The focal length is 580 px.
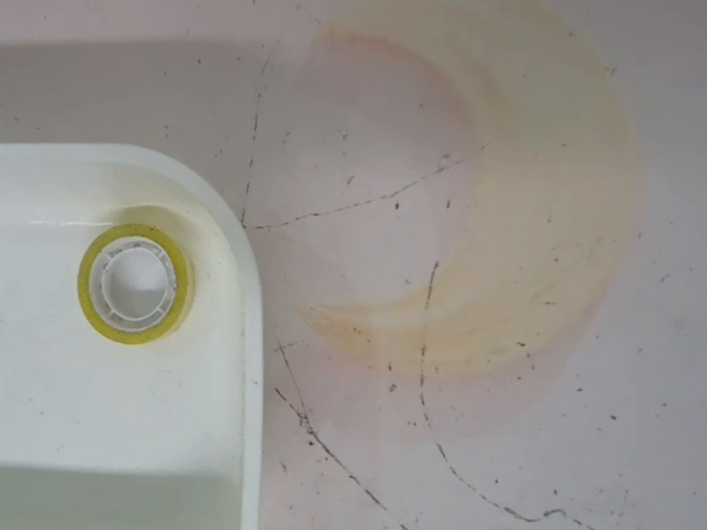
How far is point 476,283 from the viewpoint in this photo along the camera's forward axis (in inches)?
9.96

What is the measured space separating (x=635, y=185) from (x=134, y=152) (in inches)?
7.71

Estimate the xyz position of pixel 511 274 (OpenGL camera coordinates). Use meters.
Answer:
(0.059, -0.004, -0.255)

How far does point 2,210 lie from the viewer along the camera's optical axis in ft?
0.747

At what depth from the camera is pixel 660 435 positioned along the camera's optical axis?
0.847 feet

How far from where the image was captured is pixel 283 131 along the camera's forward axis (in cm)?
24.7

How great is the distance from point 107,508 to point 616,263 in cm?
22.8

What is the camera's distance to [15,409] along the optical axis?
8.82 inches

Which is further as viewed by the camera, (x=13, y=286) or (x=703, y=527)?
(x=703, y=527)

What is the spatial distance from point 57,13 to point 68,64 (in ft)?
0.073

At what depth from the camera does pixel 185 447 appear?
0.763 feet

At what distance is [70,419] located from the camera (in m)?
0.227

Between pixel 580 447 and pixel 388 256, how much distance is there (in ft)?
0.338

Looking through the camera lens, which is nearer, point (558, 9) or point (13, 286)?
point (13, 286)

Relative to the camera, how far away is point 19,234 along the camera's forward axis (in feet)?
0.751

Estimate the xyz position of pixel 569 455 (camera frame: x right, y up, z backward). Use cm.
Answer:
(8.2, -7.2, -25.4)

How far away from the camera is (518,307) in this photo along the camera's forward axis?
254 millimetres

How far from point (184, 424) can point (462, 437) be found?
0.114 m

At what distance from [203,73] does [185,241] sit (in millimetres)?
68

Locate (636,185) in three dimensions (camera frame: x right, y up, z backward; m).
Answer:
(0.106, 0.028, -0.262)

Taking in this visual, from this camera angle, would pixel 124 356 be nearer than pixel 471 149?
Yes
